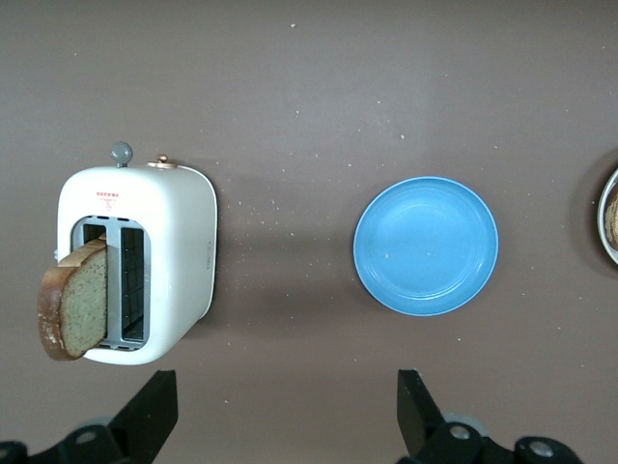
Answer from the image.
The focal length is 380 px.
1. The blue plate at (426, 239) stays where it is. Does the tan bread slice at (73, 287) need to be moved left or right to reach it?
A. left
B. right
B
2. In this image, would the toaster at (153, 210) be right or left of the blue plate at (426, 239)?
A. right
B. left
B
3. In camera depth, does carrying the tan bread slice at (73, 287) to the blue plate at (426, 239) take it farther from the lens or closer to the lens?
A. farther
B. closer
A
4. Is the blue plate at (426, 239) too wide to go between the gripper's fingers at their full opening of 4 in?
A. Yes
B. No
A
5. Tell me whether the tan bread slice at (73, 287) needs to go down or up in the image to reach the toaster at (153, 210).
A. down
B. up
B
